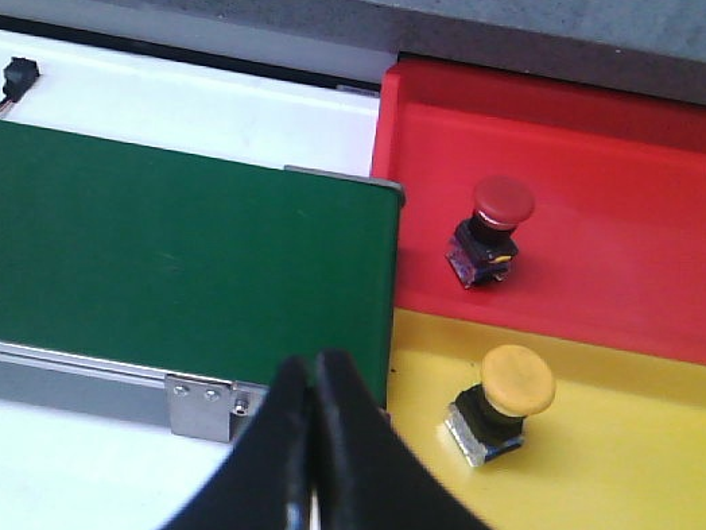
Hand placement for shoving the yellow button at <519, 385> toward the gripper: left or right side of it, from the camera's view? Answer: right
I want a half-size crop that includes the yellow button at <519, 385>. Which half do I discard, right or left? Answer: left
